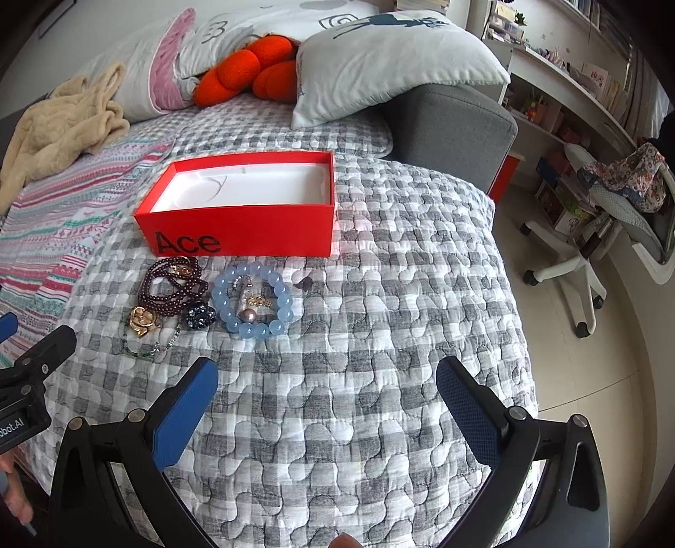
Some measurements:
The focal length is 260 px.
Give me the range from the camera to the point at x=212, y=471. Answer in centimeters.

12.3 cm

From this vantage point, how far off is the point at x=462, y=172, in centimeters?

37.8 cm

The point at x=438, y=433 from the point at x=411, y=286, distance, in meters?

0.124 m

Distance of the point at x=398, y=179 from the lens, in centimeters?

31.4 cm

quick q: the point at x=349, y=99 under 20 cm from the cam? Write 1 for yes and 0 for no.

0

